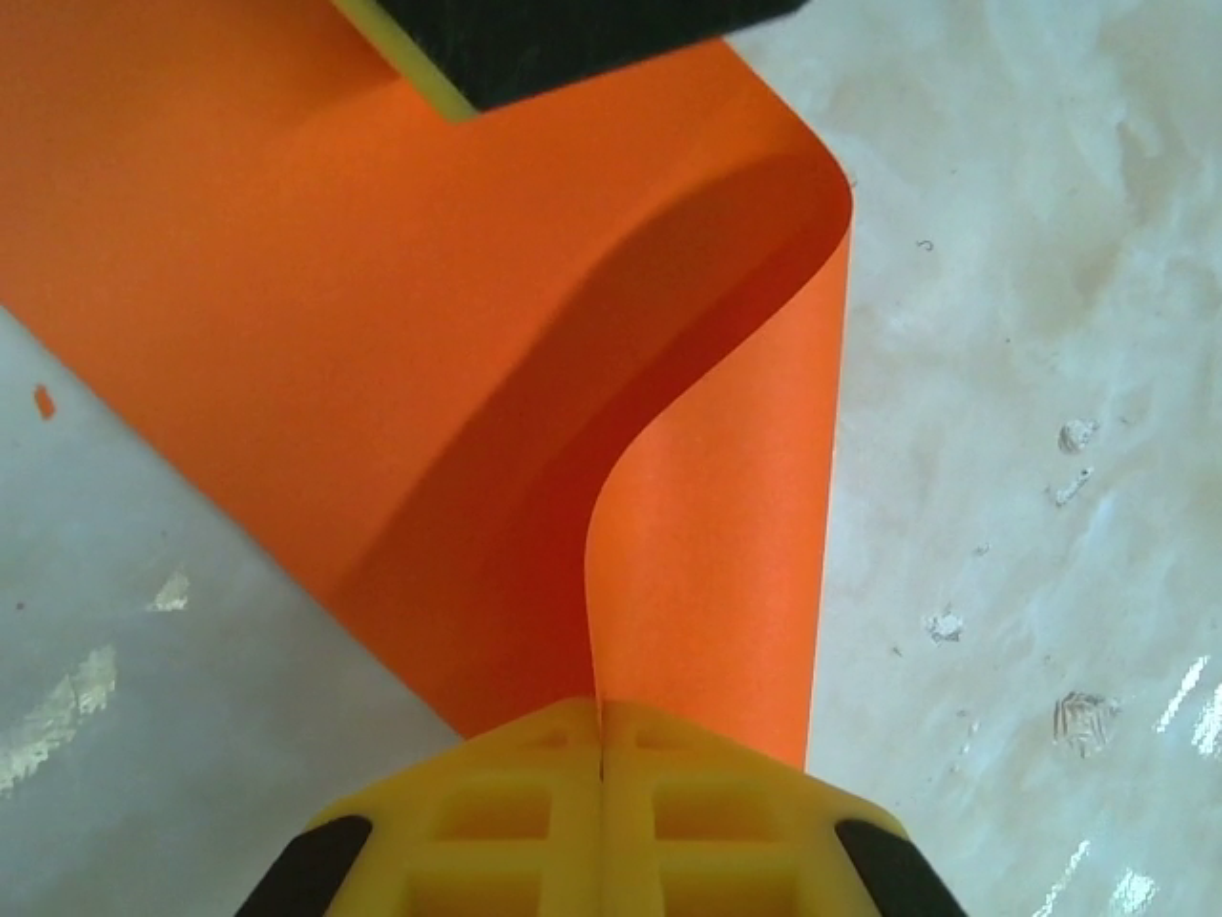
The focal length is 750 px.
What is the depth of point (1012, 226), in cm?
13.7
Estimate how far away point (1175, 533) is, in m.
0.156
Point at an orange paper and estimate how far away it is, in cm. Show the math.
Location: (396, 325)
Opposite edges: (39, 335), (834, 405)
Span in pixels = sqrt((834 - 39)^2 + (405 - 335)^2) = 798 px
Actual span: about 10.8 cm
Distance = focal length * actual span / span in pixels = 750 * 10.8 / 798 = 10.2 cm
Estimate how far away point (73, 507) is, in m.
0.091
